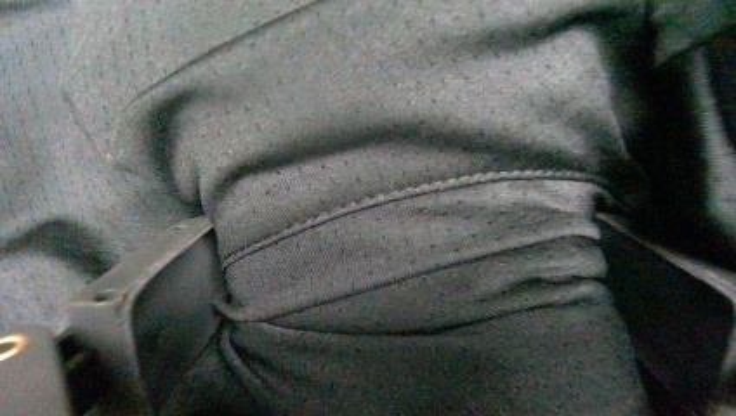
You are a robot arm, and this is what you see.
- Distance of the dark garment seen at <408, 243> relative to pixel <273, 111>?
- 4.2 cm
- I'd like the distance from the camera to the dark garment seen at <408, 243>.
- 8.2 cm
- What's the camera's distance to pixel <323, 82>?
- 8.3 cm
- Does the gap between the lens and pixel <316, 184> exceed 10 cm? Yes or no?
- no
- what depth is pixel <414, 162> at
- 8.2 cm
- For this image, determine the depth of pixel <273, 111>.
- 8.5 cm
